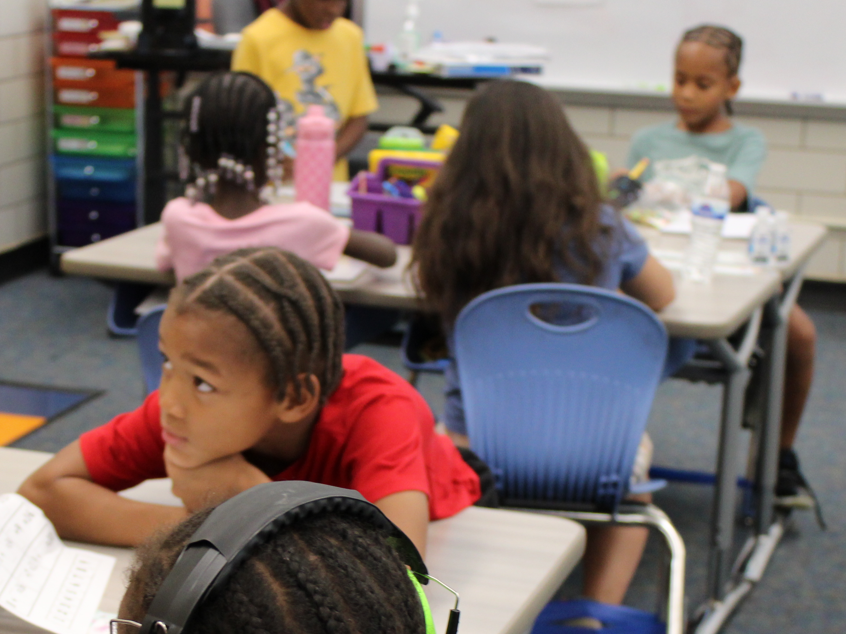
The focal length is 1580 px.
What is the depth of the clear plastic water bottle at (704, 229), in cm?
316.6
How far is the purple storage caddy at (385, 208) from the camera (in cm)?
337.7
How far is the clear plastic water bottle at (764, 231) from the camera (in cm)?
332.2
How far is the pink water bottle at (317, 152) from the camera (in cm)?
343.9
